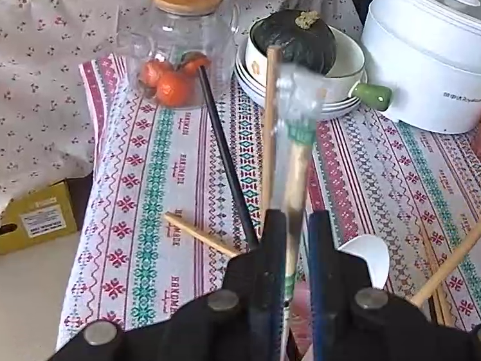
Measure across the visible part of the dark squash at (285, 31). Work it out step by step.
Actual size ≈ 9.8 cm
Edges: (257, 22), (335, 48)
Apparent size = √((335 − 257)² + (48 − 22)²) = 82 px
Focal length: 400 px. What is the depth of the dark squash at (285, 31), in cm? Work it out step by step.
Depth = focal length × actual size / apparent size = 400 × 9.8 / 82 = 47.8 cm
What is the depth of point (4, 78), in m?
0.45
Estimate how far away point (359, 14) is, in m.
0.81
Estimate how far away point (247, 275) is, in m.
0.09
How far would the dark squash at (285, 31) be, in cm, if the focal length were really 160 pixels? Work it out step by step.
Depth = focal length × actual size / apparent size = 160 × 9.8 / 82 = 19.1 cm
